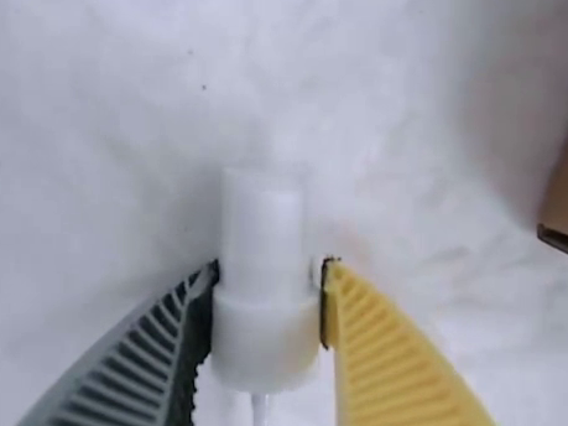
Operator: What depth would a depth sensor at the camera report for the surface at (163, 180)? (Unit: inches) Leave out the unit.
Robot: 4.8
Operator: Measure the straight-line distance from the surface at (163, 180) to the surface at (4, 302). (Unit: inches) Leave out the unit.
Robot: 1.7
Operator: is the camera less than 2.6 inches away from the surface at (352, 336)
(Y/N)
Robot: N.
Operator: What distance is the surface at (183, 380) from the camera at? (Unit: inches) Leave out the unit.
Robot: 3.8
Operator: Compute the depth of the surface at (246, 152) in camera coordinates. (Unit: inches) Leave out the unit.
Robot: 4.9
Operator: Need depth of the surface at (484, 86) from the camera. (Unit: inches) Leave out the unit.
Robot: 5.2
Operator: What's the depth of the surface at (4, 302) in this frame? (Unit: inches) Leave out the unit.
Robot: 4.8
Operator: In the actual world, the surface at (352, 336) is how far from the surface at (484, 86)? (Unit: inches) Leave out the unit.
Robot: 2.8
